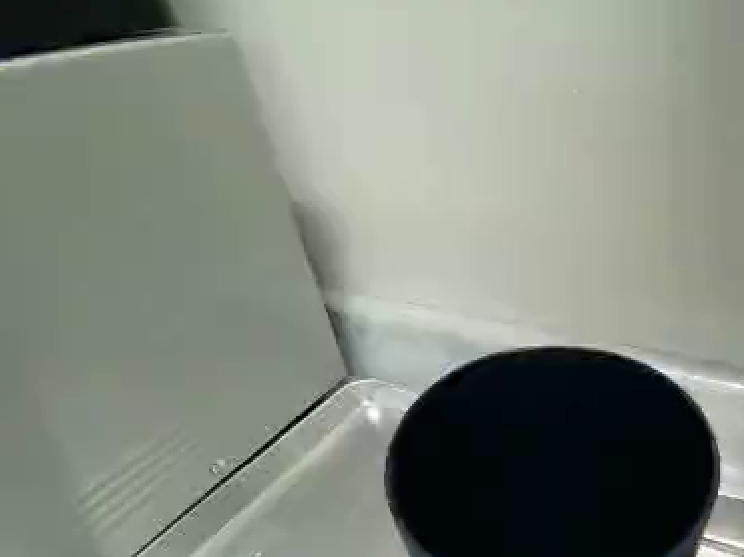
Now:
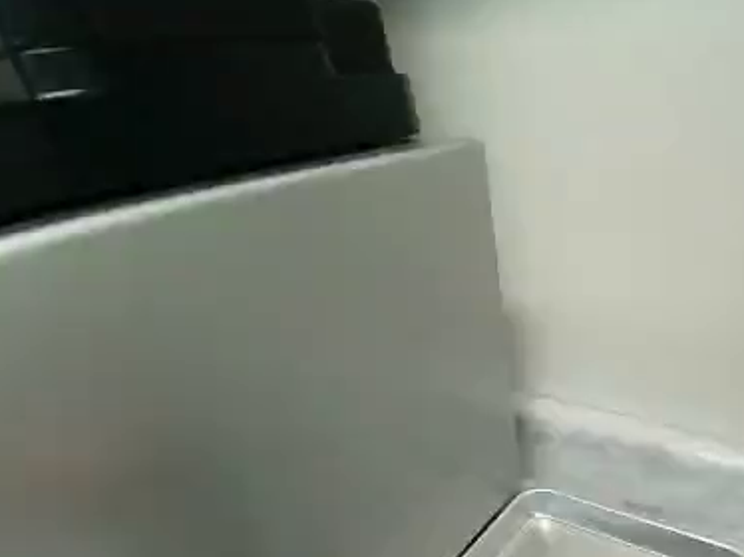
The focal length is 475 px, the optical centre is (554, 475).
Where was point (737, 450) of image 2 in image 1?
[519, 331]
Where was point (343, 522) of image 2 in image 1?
[131, 379]
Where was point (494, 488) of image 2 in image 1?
[311, 374]
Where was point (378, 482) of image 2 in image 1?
[165, 347]
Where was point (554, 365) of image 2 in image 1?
[363, 261]
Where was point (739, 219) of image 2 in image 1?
[476, 115]
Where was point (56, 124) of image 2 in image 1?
out of view
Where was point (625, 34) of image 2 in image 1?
out of view
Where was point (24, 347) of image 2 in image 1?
out of view
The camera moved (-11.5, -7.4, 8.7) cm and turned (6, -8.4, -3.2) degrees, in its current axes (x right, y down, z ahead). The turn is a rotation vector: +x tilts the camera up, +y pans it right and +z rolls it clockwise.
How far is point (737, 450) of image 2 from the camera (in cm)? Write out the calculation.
Match in image 1: (519, 331)
Lens distortion: small
Without the rotation = (519, 331) rotated by (-6, 8.4, 3.2) degrees = (595, 384)
Parallax in x = 595 - 737 = -142 px
Pixels from centre = 595 - 554 = 41 px
Depth = (focal length × move right - pixels from centre × move ahead) / parallax = (475 × (-11.5) - 41 × 8.7) / (-142) = (-5462.5 - 356.7) / (-142) = -5819.2 / (-142) = 41.0 cm
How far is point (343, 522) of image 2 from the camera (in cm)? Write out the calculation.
Match in image 1: (131, 379)
Lens distortion: small
Without the rotation = (131, 379) rotated by (-6, 8.4, 3.2) degrees = (251, 419)
Parallax in y = 419 - 522 = -103 px
Pixels from centre = 419 - 475 = -56 px
Depth = (focal length × move down - pixels from centre × move ahead) / parallax = (475 × (-7.4) - (-56) × 8.7) / (-103) = (-3515 - (-487.2)) / (-103) = -3027.8 / (-103) = 29.4 cm
